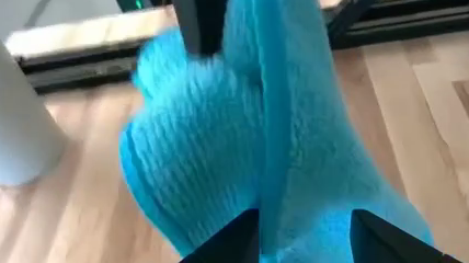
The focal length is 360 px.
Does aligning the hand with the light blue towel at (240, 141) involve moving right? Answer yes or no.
no
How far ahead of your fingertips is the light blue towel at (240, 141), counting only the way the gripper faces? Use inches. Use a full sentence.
The remaining forward travel before the fingers are even with the light blue towel at (240, 141) is 0.5 in.
